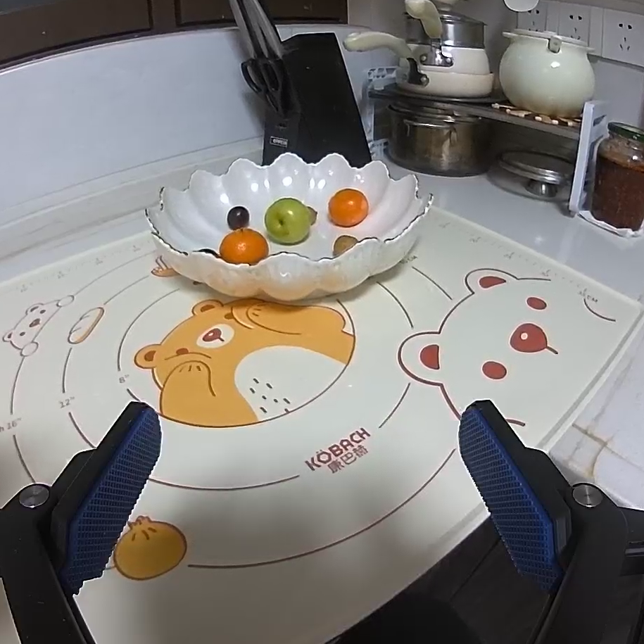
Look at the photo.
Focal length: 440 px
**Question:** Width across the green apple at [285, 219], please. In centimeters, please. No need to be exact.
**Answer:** 5

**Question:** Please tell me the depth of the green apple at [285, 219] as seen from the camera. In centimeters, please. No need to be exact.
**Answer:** 44

